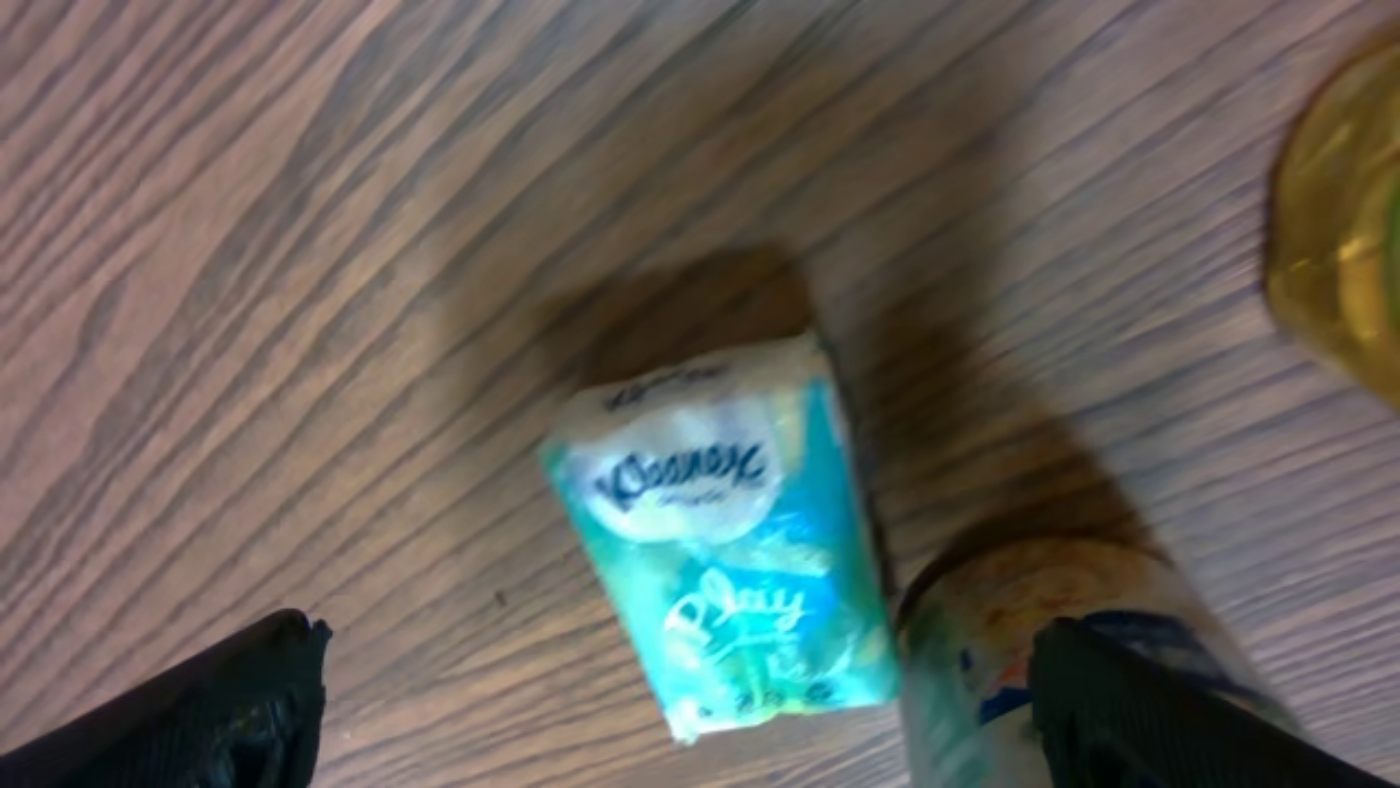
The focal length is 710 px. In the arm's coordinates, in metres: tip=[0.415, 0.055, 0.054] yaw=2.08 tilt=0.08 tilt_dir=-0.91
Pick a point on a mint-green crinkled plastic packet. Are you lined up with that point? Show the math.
Mint-green crinkled plastic packet: at (696, 452)
Where the gripper would land: (709, 512)
Error right in the picture: about -0.002 m
Error up in the picture: about 0.011 m
Picture right, in the arm's axes = (cos(yaw), sin(yaw)) = (cos(2.08), sin(2.08)) = (-0.487, 0.873)
Picture up, in the arm's axes = (-sin(yaw), cos(yaw)) = (-0.873, -0.487)
Move = error right * picture right + error up * picture up = -0.002 * (-0.487, 0.873) + 0.011 * (-0.873, -0.487) = (-0.009, -0.007) m
Target = tip + move = (0.415, 0.055) + (-0.009, -0.007) = (0.406, 0.048) m
Distance to move = sqrt((-0.009)^2 + (-0.007)^2) = 0.011 m
Lined up (within 0.02 m)? 0.011 < 0.02, so yes
